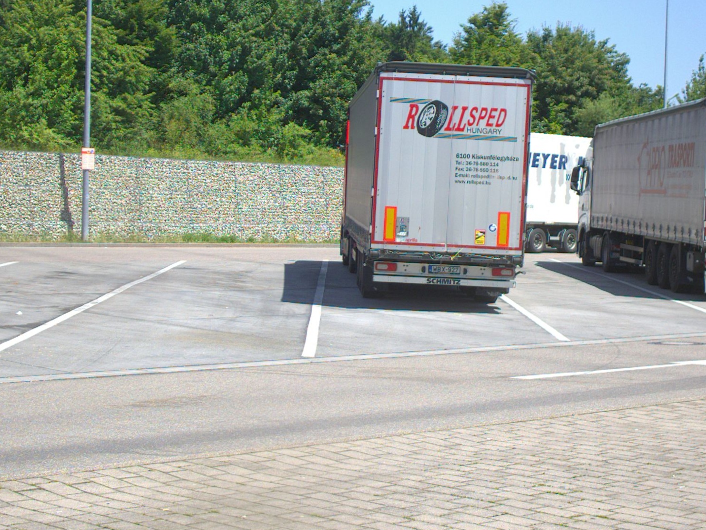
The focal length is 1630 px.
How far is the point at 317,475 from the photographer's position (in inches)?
356

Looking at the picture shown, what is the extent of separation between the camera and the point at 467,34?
71501mm

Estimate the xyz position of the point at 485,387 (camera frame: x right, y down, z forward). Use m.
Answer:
(1.25, 1.15, 15.54)

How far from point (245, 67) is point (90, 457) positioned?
49.0m

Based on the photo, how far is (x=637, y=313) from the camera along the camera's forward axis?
28.1 m

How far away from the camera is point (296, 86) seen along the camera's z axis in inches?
2359

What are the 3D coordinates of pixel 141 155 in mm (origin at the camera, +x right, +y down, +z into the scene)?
(-6488, -3329, 50176)

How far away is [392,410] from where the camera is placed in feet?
43.8

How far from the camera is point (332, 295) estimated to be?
1167 inches

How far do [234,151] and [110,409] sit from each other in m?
42.9

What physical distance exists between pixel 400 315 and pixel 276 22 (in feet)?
116

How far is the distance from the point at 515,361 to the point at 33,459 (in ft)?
30.6

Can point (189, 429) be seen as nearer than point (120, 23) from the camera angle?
Yes

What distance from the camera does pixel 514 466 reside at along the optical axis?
31.7ft

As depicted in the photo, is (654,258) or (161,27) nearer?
(654,258)

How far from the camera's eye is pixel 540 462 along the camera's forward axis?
9769 millimetres

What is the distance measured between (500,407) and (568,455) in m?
3.53

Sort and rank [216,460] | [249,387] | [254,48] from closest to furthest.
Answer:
[216,460] → [249,387] → [254,48]

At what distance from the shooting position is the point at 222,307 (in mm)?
25505

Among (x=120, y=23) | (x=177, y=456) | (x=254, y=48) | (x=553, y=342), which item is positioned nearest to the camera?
(x=177, y=456)

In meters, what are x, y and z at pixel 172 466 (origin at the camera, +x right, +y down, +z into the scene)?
(-1.00, 1.11, 9.02)

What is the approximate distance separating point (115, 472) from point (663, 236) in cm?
3047
